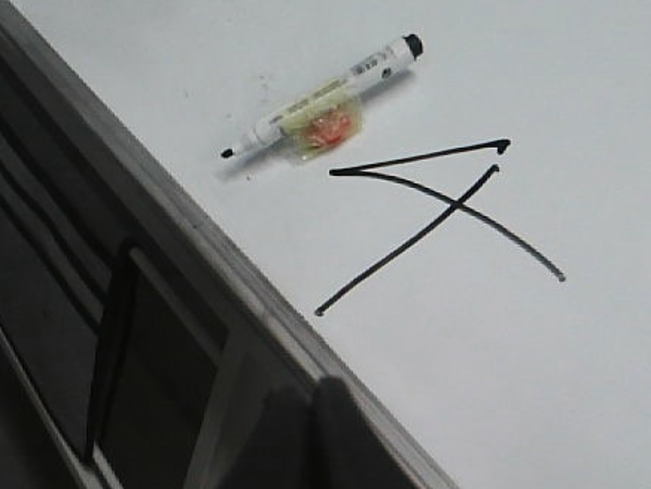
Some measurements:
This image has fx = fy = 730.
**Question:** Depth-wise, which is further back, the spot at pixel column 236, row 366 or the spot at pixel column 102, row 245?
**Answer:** the spot at pixel column 102, row 245

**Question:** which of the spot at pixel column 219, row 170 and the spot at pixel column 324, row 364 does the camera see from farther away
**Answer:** the spot at pixel column 219, row 170

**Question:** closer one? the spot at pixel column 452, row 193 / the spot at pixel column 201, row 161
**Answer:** the spot at pixel column 452, row 193

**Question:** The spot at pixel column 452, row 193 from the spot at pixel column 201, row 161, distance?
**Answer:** 6.4 inches

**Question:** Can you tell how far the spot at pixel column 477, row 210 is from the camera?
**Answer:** 15.0 inches

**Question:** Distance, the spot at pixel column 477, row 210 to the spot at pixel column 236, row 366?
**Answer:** 8.0 inches

